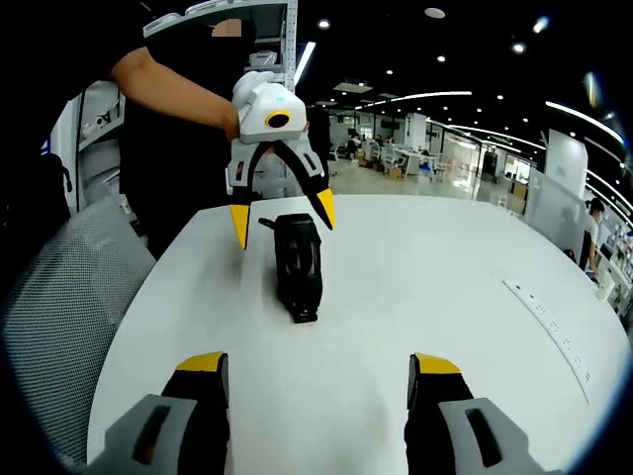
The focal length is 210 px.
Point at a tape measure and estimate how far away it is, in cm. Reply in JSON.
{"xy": [299, 252], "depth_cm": 19.2}
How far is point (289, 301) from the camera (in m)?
0.21
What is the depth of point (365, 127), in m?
4.91
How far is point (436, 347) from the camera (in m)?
0.16
